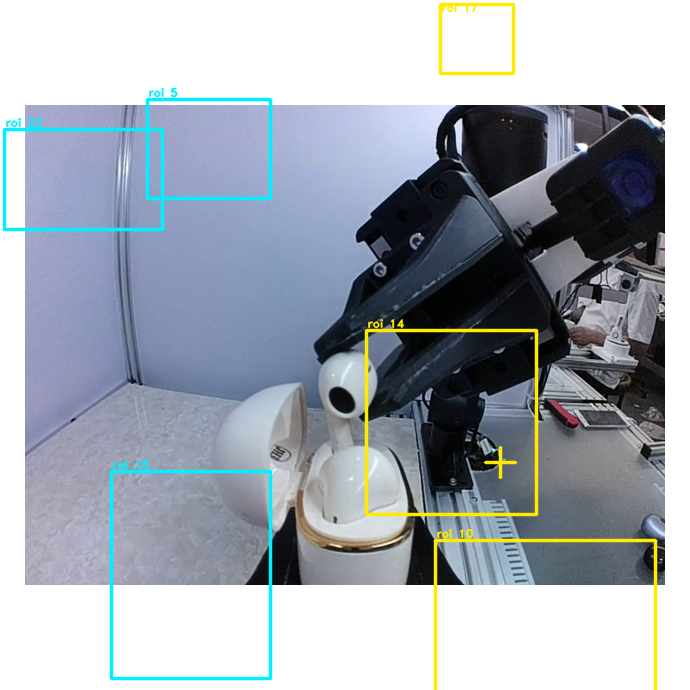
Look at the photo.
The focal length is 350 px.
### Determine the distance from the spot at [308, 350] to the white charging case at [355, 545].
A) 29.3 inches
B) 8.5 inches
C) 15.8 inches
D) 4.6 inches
A

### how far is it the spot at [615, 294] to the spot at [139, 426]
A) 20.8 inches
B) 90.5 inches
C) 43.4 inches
C

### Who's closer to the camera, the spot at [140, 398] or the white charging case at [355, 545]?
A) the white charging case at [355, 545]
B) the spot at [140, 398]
A

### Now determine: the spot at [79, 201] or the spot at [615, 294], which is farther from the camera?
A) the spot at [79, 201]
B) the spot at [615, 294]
B

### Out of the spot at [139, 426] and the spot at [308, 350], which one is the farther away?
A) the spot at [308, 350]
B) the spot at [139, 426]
A

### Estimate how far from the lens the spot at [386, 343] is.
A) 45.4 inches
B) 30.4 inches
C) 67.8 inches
B

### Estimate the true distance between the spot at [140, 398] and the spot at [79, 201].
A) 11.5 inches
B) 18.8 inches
B

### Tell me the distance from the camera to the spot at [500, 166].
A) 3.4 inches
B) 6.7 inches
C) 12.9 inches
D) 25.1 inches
B

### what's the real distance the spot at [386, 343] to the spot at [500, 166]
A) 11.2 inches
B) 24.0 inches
B

